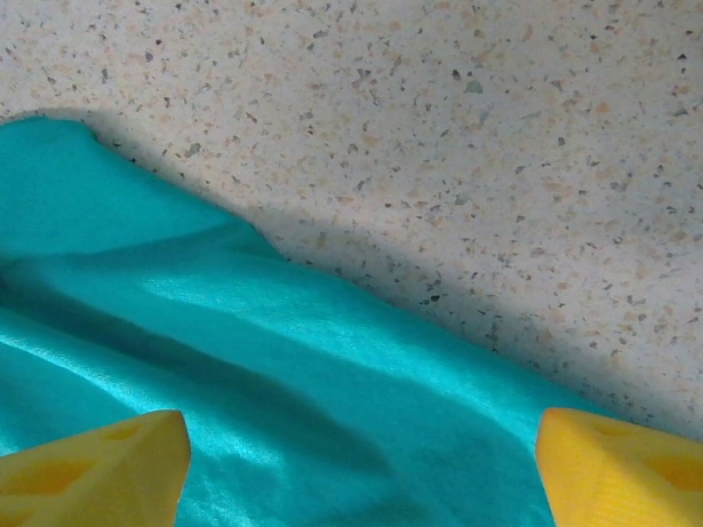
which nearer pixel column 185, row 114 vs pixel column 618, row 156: Pixel column 618, row 156
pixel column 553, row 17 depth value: 134mm
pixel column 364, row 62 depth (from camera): 148mm
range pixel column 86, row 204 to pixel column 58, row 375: 69mm
